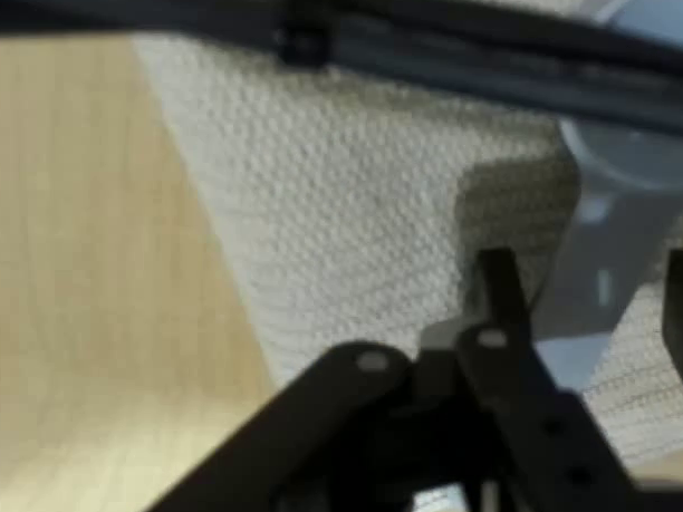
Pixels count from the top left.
Of the pair pixel (183, 383) and the folded napkin @ (358, 191), the one farther out is pixel (183, 383).
The estimated depth of pixel (211, 202) from the camera is 15.9 cm.
Pixel (397, 125) has a depth from the camera of 14.7 cm.
The range from the camera to pixel (123, 124) is 15.5 cm.
The z-distance from the camera to pixel (173, 472) is 22.0 cm.
Comparing how far pixel (566, 226) and pixel (265, 382) are from the camera, the farther is pixel (265, 382).
